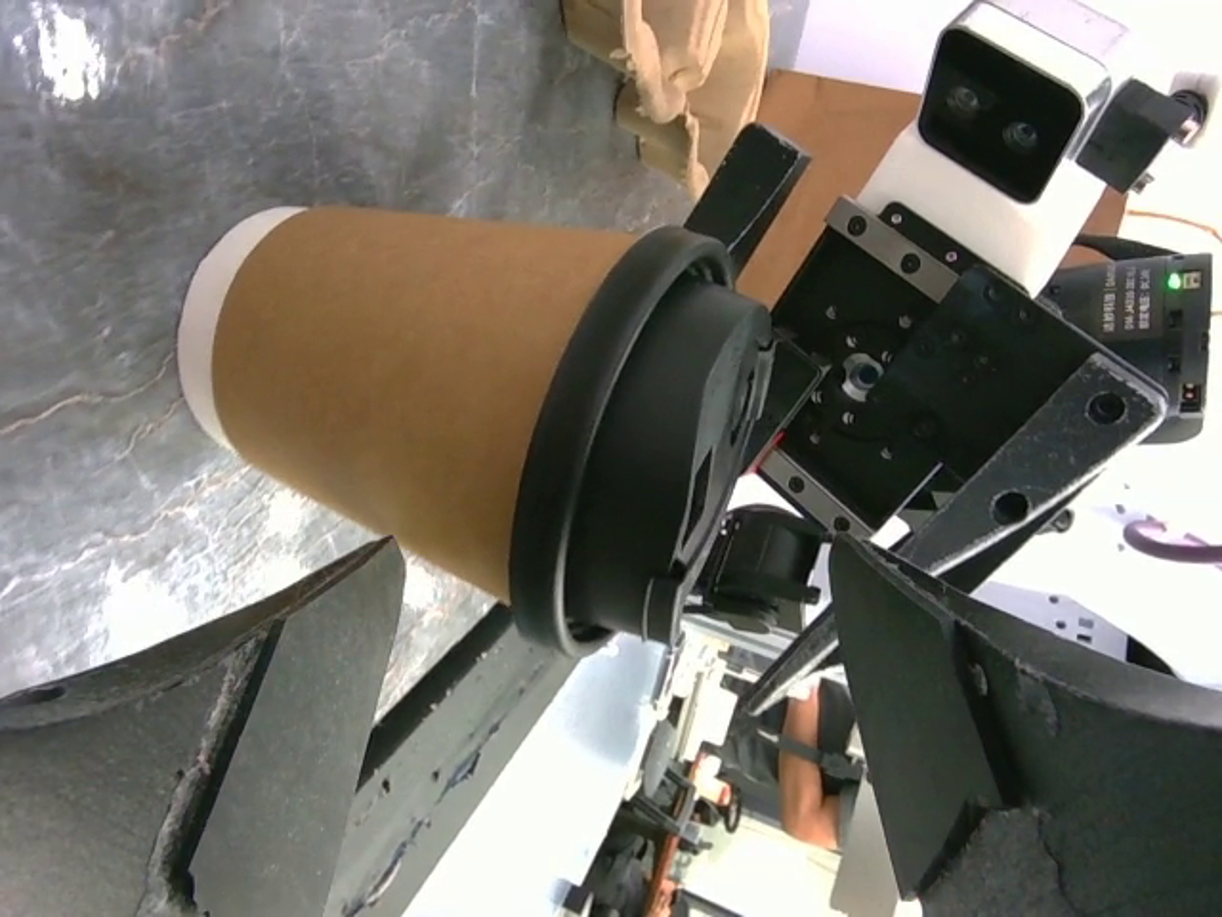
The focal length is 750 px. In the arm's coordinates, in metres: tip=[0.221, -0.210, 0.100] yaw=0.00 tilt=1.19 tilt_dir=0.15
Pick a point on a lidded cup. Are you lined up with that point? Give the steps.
Lidded cup: at (403, 383)
Going straight down, the gripper lands at: (234, 436)
Error right in the picture ≈ -0.006 m (as if seen from straight overhead; perspective puts the point's pixel right of the landing spot)
Error up in the picture ≈ 0.037 m
Picture right, in the arm's axes = (cos(yaw), sin(yaw)) = (cos(0.00), sin(0.00)) = (1.000, 0.000)
Picture up, in the arm's axes = (-sin(yaw), cos(yaw)) = (0.000, 1.000)
Move = error right × picture right + error up × picture up = -0.006 × (1.000, 0.000) + 0.037 × (0.000, 1.000) = (-0.006, 0.037) m
Goal = tip + move = (0.221, -0.210) + (-0.006, 0.037) = (0.215, -0.173) m
Length of the move = √((-0.006)² + 0.037²) = 0.037 m
Lined up (within 0.02 m)? 0.037 ≥ 0.02, so no
